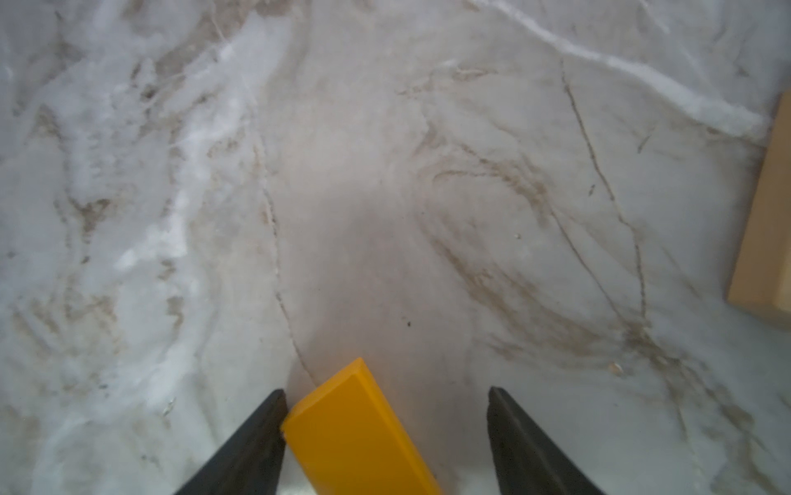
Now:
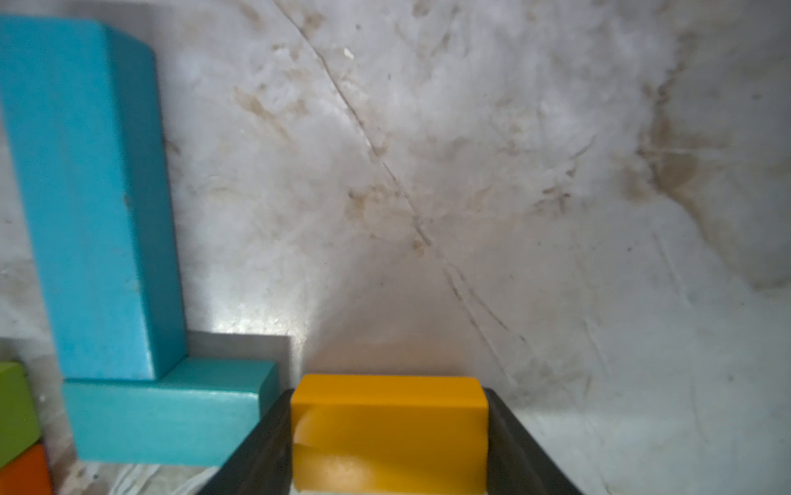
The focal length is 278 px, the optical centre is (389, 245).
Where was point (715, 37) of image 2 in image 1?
out of view
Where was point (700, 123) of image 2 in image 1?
out of view
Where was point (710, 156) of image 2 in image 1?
out of view
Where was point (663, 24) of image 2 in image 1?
out of view
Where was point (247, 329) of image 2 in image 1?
out of view
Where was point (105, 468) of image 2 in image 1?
out of view
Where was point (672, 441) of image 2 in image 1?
out of view
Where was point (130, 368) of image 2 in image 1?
out of view
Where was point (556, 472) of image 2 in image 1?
on the gripper
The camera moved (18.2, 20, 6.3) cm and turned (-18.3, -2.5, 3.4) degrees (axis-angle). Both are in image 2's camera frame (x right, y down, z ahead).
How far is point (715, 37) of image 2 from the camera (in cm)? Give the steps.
Same point in image 1: out of view, so can't triangulate
Estimated depth: about 7.7 cm
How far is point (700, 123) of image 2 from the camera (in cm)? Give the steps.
Same point in image 1: out of view, so can't triangulate
Estimated depth: about 8.2 cm
